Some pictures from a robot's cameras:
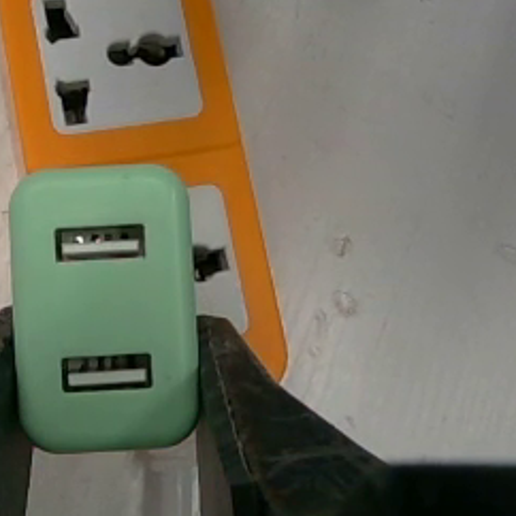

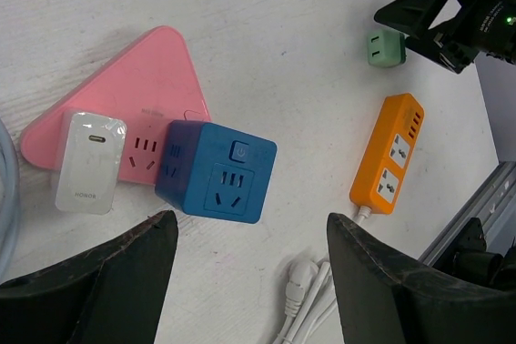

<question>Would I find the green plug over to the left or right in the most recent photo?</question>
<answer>Right</answer>
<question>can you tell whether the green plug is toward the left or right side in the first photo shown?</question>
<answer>Left</answer>
